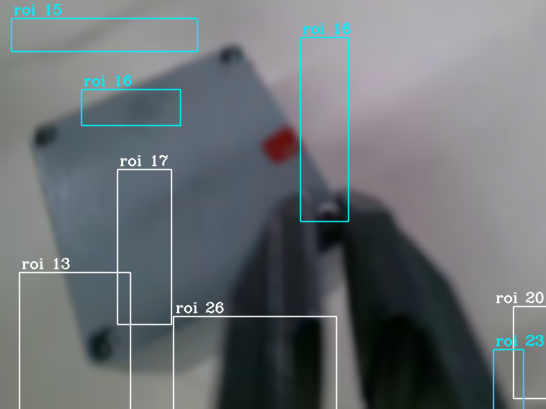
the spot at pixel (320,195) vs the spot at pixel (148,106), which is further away My answer is the spot at pixel (148,106).
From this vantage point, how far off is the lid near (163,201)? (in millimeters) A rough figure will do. Its depth is about 108 mm.
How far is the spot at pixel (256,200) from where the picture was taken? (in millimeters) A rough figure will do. The depth is 104 mm.
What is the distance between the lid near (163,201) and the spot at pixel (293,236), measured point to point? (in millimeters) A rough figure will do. Looks like 41 mm.
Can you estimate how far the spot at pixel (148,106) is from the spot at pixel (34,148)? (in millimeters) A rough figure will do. Just about 35 mm.
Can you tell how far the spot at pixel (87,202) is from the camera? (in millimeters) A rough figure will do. Depth: 111 mm.
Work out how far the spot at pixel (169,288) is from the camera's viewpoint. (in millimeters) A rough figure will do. Maybe 99 mm.
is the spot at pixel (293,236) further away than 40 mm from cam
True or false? True
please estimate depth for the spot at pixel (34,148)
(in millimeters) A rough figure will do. Maybe 123 mm.
